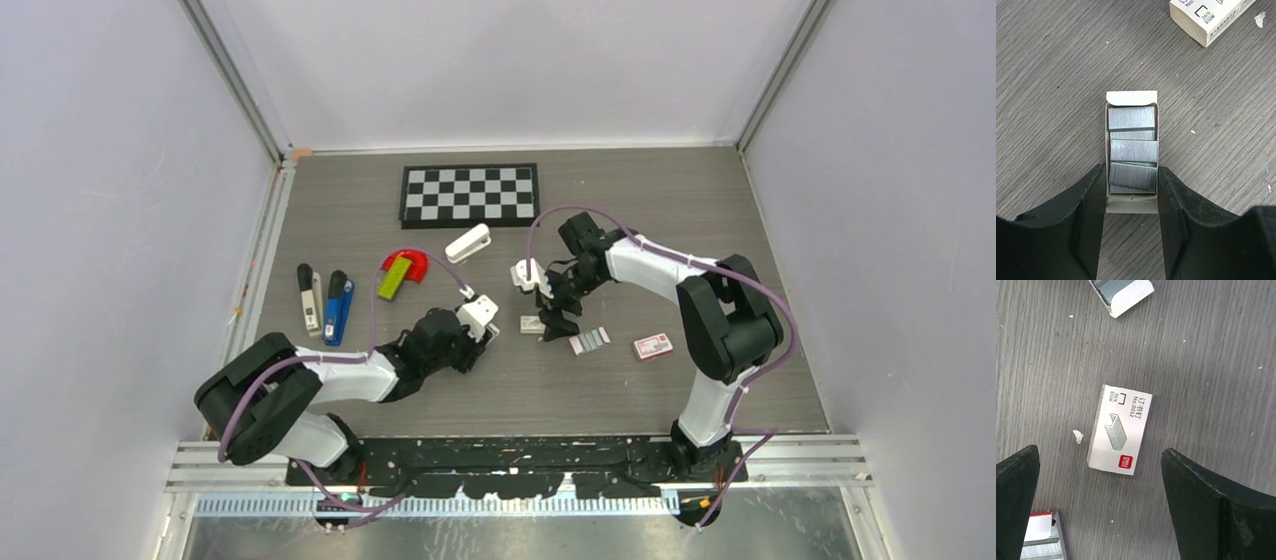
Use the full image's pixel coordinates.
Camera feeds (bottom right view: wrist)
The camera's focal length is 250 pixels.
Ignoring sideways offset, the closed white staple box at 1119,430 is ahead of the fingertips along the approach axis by 0.017 m.
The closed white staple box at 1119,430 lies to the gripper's right.
